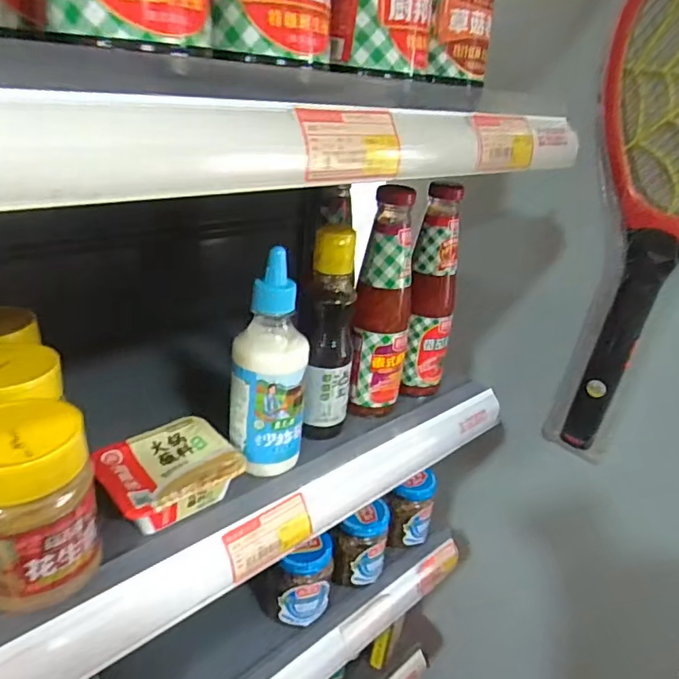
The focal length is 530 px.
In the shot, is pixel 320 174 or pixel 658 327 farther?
pixel 658 327

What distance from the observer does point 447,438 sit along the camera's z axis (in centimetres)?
52.6

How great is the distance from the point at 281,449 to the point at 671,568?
0.57 meters

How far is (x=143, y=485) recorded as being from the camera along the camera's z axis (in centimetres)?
36.1

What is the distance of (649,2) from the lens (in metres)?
0.53

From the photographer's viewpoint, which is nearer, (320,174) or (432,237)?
(320,174)

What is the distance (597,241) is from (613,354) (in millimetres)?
131

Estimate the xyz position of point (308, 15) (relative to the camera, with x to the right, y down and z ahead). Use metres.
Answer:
(-0.016, -0.171, 0.279)

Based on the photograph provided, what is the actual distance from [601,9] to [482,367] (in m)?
0.46

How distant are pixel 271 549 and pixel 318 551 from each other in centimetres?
16.6

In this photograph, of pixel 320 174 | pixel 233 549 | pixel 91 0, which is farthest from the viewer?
pixel 233 549

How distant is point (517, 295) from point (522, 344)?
0.07 metres

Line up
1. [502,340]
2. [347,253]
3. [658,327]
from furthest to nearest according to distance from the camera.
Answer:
[502,340] → [658,327] → [347,253]

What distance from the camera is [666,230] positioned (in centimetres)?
55.1

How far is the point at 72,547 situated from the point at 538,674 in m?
0.85

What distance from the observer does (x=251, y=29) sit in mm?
270

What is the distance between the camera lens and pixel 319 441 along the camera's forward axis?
18.66 inches

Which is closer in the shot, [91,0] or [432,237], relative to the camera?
[91,0]

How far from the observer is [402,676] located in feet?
2.50

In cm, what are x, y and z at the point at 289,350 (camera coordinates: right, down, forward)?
(-3.7, 0.8, 39.4)

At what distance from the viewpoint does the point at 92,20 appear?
21.3cm

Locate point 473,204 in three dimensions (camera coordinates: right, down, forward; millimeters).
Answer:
(192, -194, 766)

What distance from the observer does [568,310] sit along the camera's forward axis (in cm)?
65.7
